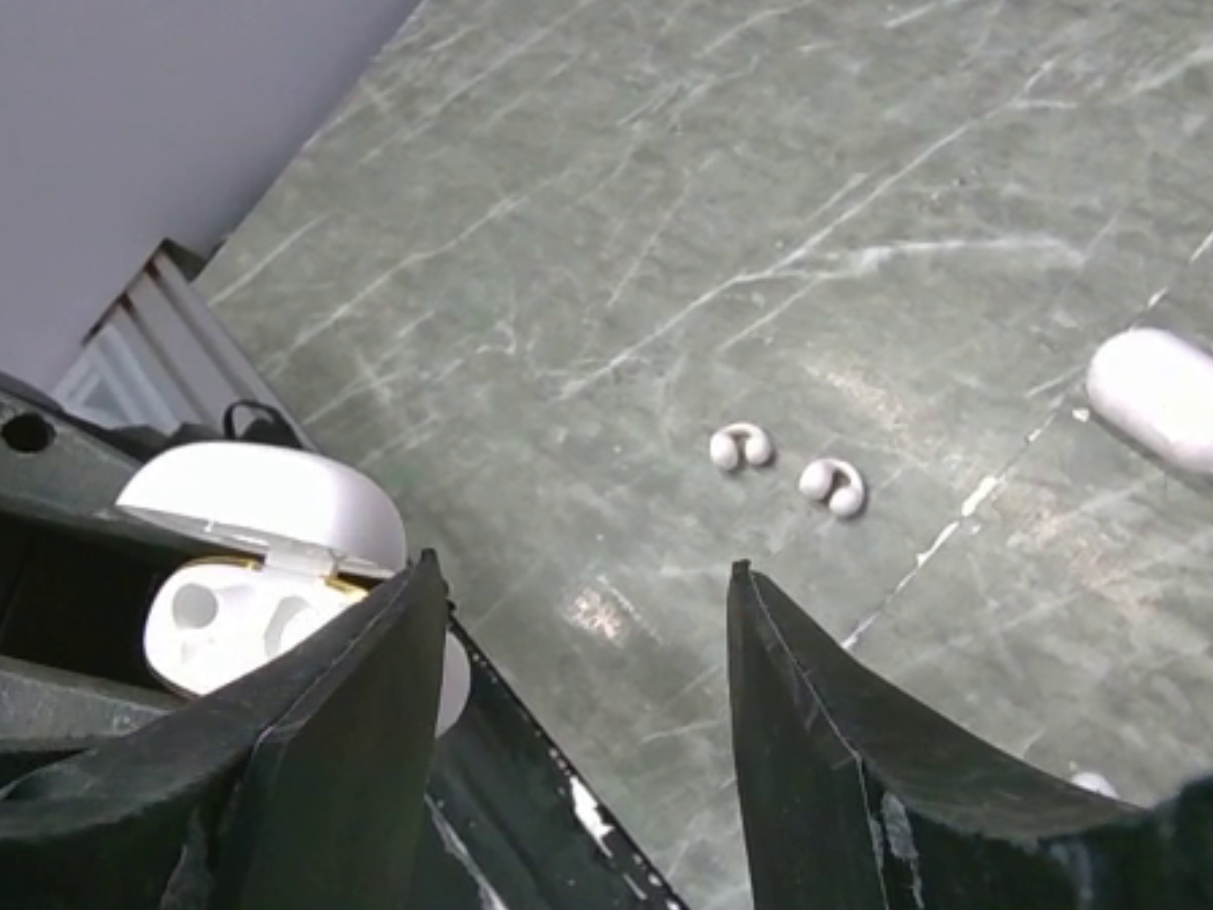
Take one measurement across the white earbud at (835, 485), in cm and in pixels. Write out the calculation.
Real size ≈ 2.8 cm
Edges: (806, 467), (863, 502)
Size in the image = √((863 − 806)² + (502 − 467)²) = 67 px
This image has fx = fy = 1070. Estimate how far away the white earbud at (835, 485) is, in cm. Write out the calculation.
Distance from the camera = focal length × real size / size in the image = 1070 × 2.8 / 67 = 44.7 cm
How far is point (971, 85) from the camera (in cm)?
49.4
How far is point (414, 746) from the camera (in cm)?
12.9
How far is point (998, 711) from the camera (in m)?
0.401
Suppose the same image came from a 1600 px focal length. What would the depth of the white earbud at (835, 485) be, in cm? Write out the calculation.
Distance from the camera = focal length × real size / size in the image = 1600 × 2.8 / 67 = 66.9 cm
